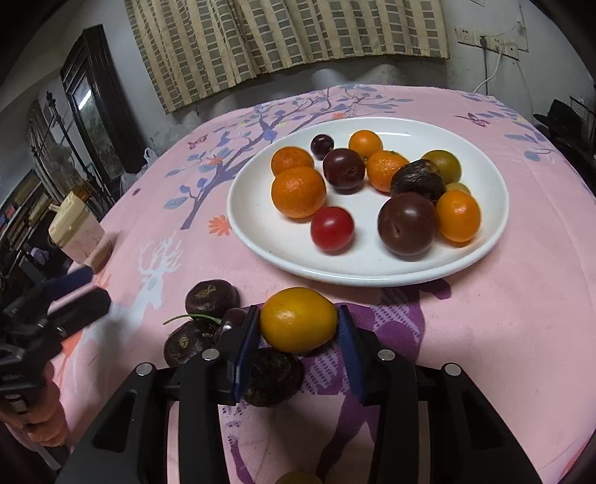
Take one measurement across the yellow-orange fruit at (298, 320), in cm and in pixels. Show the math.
Real span ≈ 3.5 cm
Endpoints: (298, 286), (298, 354)
Span in pixels = 354 - 286 = 68 px
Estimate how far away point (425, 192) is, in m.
0.137
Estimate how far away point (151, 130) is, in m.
1.152
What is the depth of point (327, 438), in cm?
9.0
